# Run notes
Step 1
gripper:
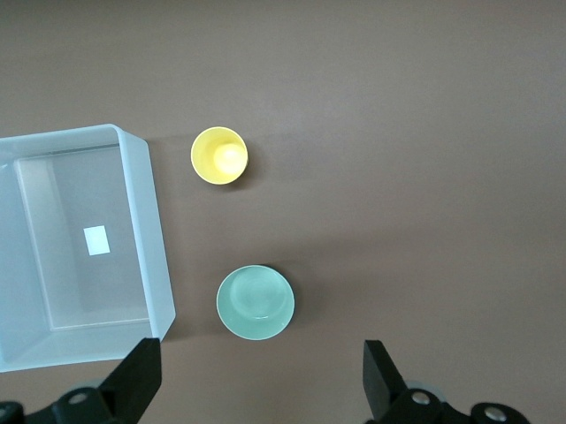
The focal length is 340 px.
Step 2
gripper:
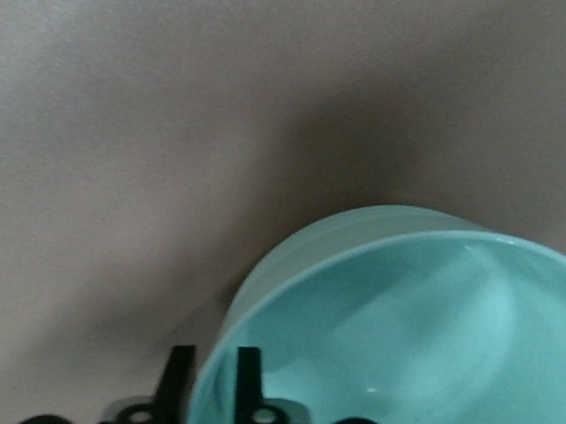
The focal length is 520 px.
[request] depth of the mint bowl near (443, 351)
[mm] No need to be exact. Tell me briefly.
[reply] The depth is 174 millimeters.
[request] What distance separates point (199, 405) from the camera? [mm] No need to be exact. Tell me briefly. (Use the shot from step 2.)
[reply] Approximately 130 millimeters.
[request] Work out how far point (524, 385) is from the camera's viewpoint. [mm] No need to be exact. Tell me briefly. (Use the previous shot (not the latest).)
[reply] Approximately 589 millimeters.
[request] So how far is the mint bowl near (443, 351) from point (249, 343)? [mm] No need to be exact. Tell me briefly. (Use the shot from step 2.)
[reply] Around 64 millimeters.
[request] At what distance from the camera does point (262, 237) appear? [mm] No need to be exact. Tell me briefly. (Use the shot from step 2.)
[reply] Roughly 162 millimeters.
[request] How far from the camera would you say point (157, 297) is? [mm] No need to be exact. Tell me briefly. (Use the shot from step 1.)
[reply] 506 millimeters.
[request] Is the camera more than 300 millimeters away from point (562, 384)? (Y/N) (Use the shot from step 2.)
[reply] N.
